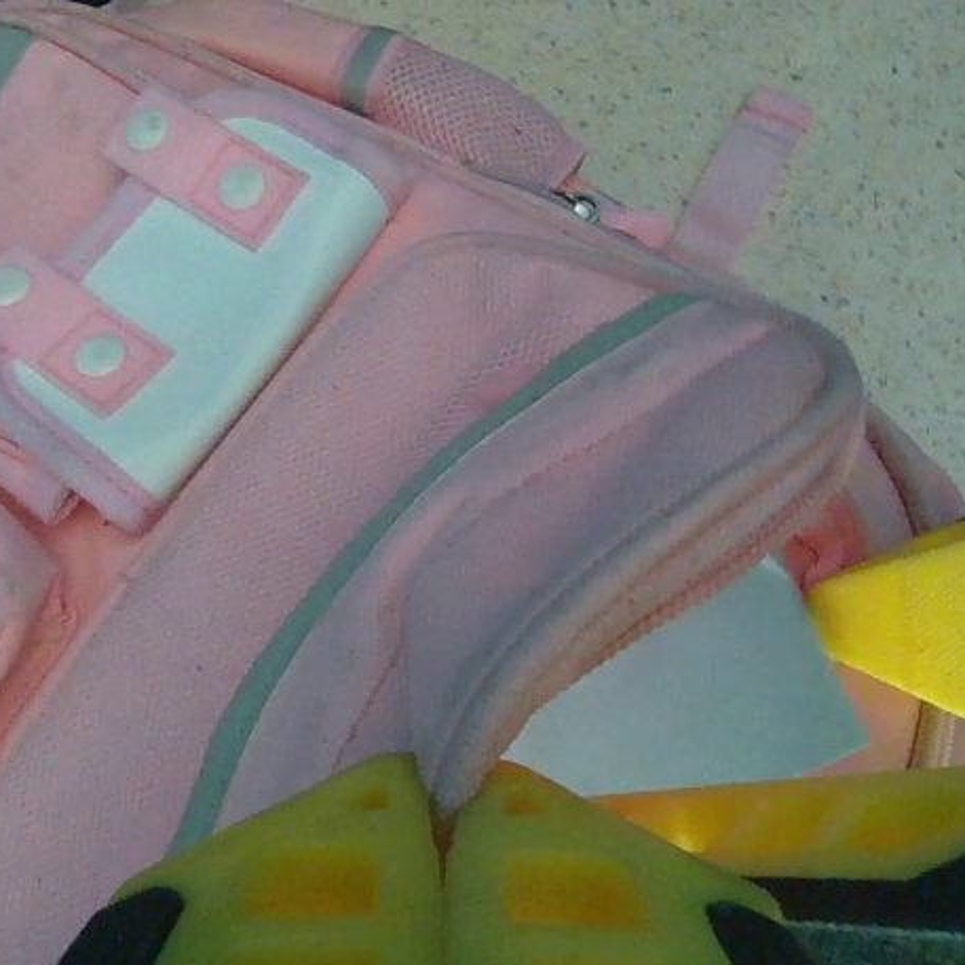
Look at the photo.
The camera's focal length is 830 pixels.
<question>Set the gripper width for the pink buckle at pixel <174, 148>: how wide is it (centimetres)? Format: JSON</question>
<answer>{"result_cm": 2.4}</answer>
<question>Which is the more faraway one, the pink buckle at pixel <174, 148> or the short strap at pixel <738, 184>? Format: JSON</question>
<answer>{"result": "short strap"}</answer>
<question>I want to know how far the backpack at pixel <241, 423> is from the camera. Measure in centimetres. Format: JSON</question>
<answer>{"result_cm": 20.0}</answer>
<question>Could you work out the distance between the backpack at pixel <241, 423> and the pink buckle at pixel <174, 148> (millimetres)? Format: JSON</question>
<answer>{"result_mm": 82}</answer>
